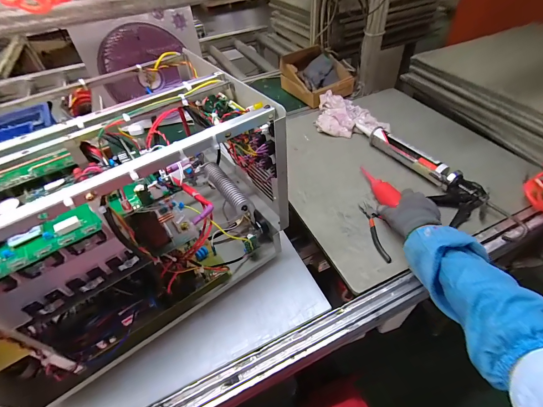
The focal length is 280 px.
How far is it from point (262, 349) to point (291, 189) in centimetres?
38.3

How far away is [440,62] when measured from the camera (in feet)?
4.421

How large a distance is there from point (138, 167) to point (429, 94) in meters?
0.997

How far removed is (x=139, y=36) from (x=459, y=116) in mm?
980

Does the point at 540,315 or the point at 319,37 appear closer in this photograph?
the point at 540,315

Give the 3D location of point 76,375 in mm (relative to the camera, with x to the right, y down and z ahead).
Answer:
(-295, 262, 428)

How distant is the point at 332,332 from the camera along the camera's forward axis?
0.467 metres

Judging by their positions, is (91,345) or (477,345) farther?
(91,345)

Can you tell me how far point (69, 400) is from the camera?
1.391 feet

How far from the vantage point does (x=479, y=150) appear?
0.727m

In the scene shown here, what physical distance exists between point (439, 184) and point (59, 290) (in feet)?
2.375

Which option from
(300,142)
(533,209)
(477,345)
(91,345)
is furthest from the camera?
(300,142)

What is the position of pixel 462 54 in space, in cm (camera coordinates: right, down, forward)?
(82.9, -64.6, 119.9)

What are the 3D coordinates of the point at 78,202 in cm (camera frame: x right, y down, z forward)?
(-18.9, 0.0, 27.8)

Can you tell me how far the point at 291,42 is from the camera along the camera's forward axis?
1551 mm

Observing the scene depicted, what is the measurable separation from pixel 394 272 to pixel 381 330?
73.6cm

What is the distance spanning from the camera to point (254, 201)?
0.559m

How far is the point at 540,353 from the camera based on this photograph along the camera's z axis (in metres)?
0.281

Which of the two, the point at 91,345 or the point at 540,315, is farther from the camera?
the point at 91,345

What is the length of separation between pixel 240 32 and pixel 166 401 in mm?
1783

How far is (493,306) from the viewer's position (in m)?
0.331

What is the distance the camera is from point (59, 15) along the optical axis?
578 mm

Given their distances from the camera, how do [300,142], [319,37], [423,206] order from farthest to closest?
[319,37] → [300,142] → [423,206]
